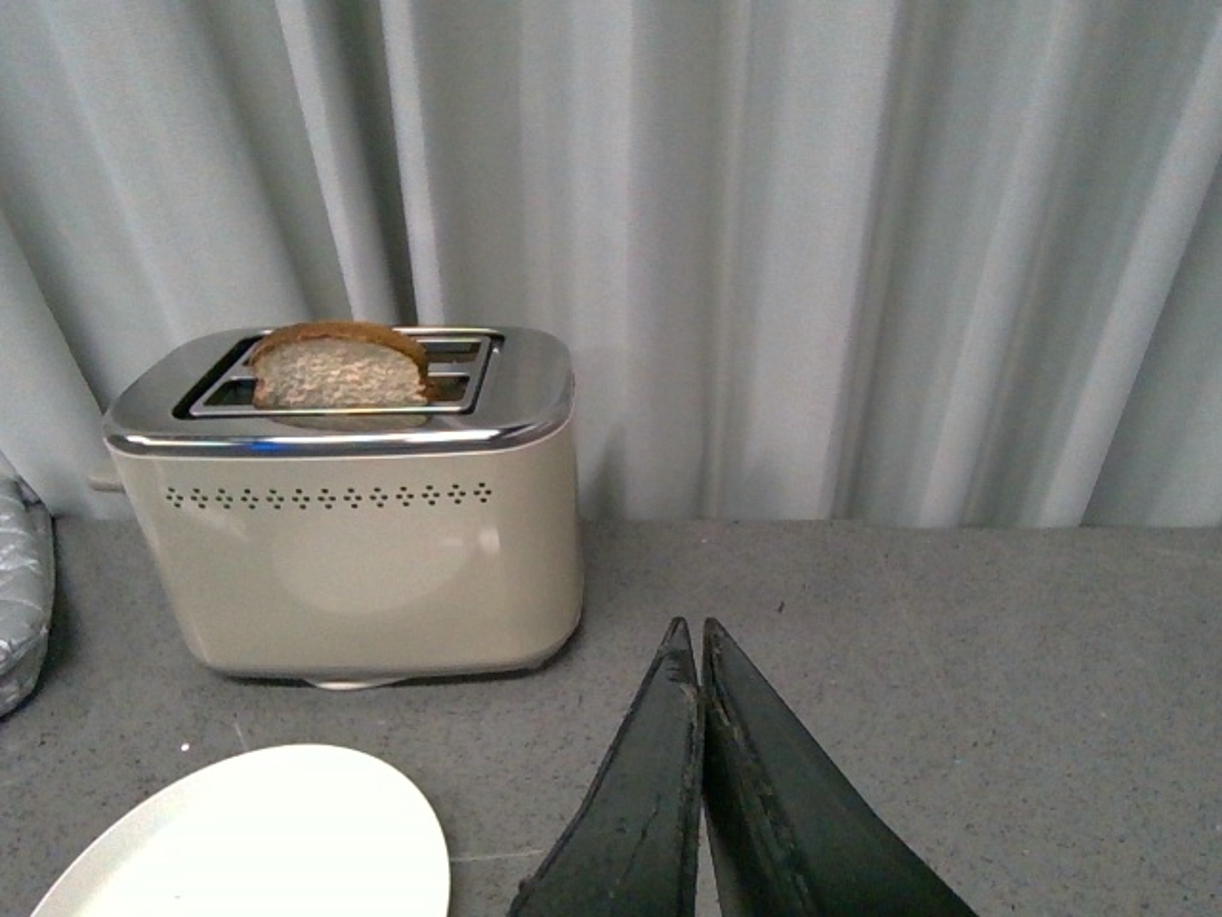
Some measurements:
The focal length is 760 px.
Does a rightward nudge carry the toaster toward the centre or away from the centre of the image?
[a] toward the centre
[b] away from the centre
a
In normalised coordinates running from -1 at the right edge to +1 at the left edge, is the toaster's horizontal coordinate positive or negative?
[a] positive
[b] negative
a
